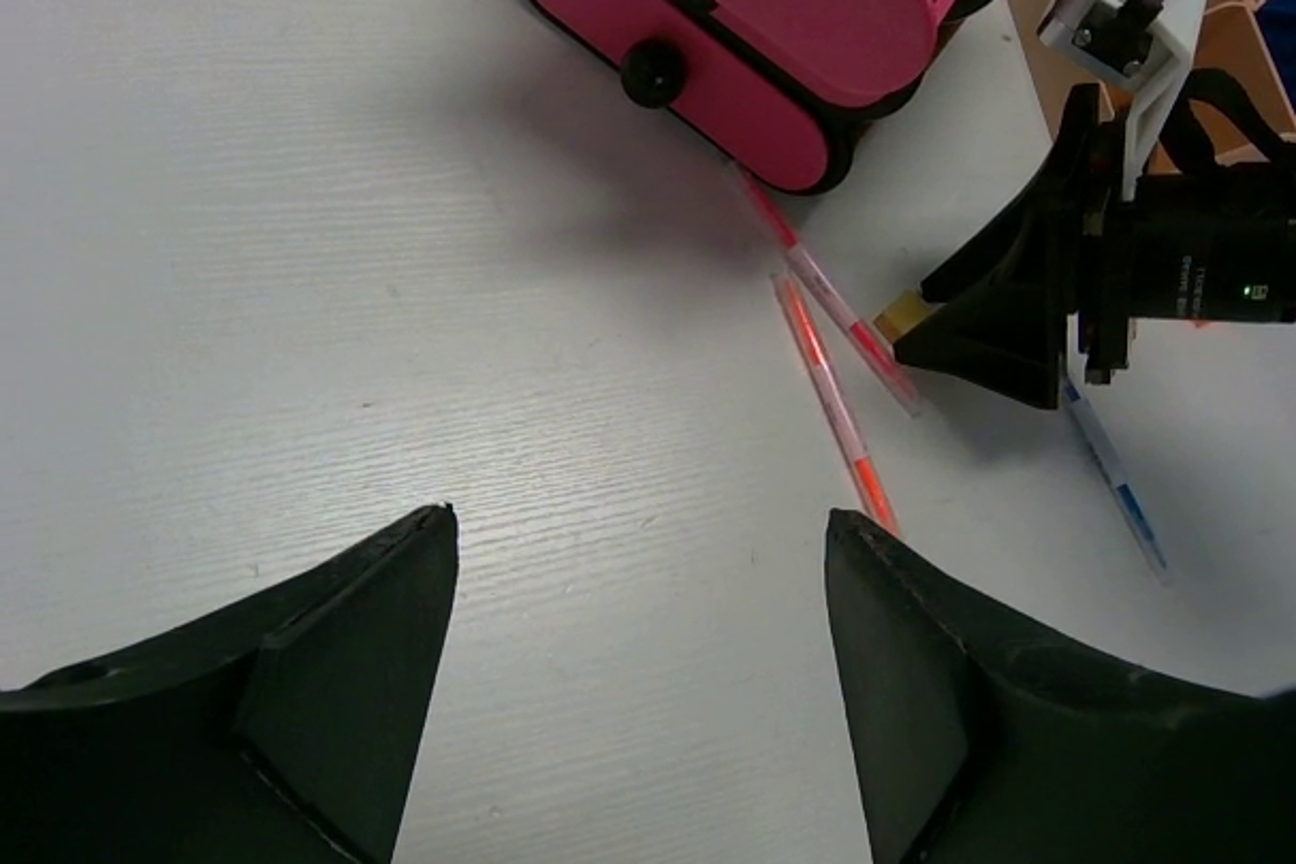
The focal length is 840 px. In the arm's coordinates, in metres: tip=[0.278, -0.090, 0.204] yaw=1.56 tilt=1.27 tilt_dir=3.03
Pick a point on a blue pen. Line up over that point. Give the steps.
Blue pen: at (1102, 451)
Going straight down, the gripper lands at: (502, 647)
Gap right in the image ≈ 0.298 m
Gap up in the image ≈ 0.109 m
Image right, in the arm's axes = (cos(yaw), sin(yaw)) = (cos(1.56), sin(1.56)) = (0.011, 1.000)
Image up, in the arm's axes = (-sin(yaw), cos(yaw)) = (-1.000, 0.011)
Move = gap right · image right + gap up · image up = 0.298 · (0.011, 1.000) + 0.109 · (-1.000, 0.011) = (-0.106, 0.299) m
Target = tip + move = (0.278, -0.090) + (-0.106, 0.299) = (0.172, 0.209) m
Length of the move = √((-0.106)² + 0.299²) = 0.317 m
Lined up already (within 0.02 m)? 0.317 ≥ 0.02, so no
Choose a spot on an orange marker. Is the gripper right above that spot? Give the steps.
Orange marker: at (795, 308)
Going straight down, the gripper lands at: (502, 647)
Gap right in the image ≈ 0.127 m
Gap up in the image ≈ 0.164 m
Image right, in the arm's axes = (cos(yaw), sin(yaw)) = (cos(1.56), sin(1.56)) = (0.011, 1.000)
Image up, in the arm's axes = (-sin(yaw), cos(yaw)) = (-1.000, 0.011)
Move = gap right · image right + gap up · image up = 0.127 · (0.011, 1.000) + 0.164 · (-1.000, 0.011) = (-0.163, 0.129) m
Target = tip + move = (0.278, -0.090) + (-0.163, 0.129) = (0.115, 0.039) m
Length of the move = √((-0.163)² + 0.129²) = 0.208 m
Lined up (within 0.02 m)? 0.208 ≥ 0.02, so no
